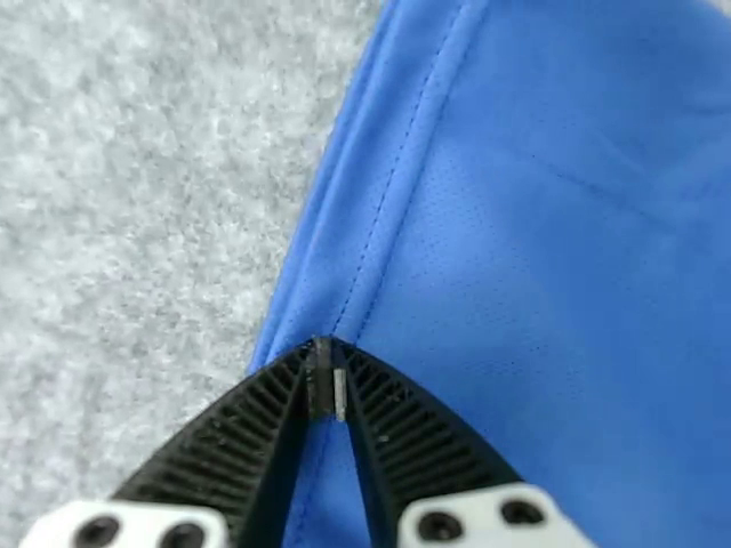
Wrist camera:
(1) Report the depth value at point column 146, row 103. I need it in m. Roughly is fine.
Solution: approximately 0.11 meters
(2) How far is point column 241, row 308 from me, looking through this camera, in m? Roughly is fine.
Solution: approximately 0.12 meters
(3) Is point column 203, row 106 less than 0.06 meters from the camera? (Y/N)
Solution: N
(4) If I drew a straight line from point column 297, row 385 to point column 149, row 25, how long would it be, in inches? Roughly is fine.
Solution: approximately 3 inches
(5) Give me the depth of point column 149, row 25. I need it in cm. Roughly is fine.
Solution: approximately 11 centimeters
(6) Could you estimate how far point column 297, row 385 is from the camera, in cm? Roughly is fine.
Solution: approximately 11 centimeters
